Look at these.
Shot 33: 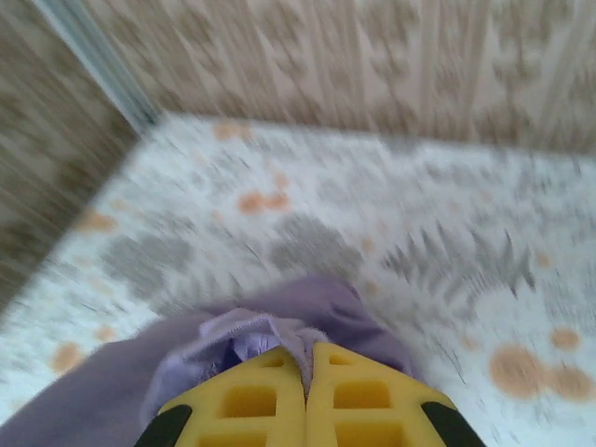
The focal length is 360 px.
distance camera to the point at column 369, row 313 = 0.388m
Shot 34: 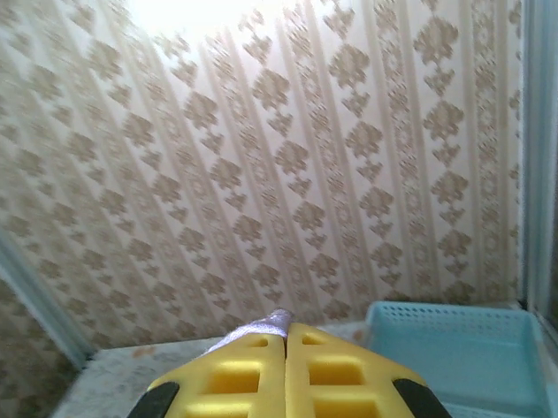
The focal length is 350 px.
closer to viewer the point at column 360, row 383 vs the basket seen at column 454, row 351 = the point at column 360, row 383
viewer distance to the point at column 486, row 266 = 0.739m
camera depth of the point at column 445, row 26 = 0.543m
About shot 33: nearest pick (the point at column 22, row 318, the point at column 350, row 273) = the point at column 350, row 273
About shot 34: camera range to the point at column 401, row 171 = 0.664m
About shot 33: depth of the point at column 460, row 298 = 0.374m
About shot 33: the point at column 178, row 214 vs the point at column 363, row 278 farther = the point at column 178, row 214
